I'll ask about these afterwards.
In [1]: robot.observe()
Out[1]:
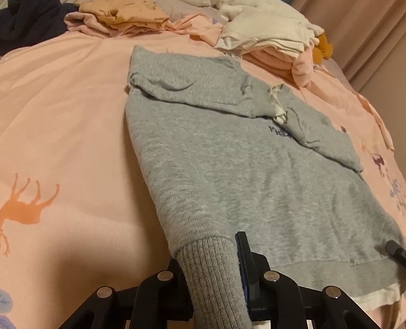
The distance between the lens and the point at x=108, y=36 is 13.6 inches.
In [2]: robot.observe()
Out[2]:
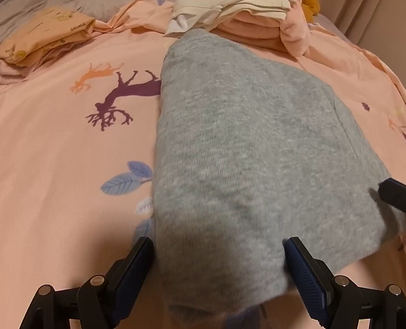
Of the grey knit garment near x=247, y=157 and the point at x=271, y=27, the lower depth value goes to the grey knit garment near x=247, y=157.
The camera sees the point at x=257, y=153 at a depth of 4.3 inches.
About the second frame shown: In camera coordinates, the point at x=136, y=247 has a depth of 3.8 inches.
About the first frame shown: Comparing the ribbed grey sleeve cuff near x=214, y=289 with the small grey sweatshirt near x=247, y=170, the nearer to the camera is the ribbed grey sleeve cuff.
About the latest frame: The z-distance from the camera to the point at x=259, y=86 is 6.1 inches.
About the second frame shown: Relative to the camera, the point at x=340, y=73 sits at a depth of 16.3 inches.
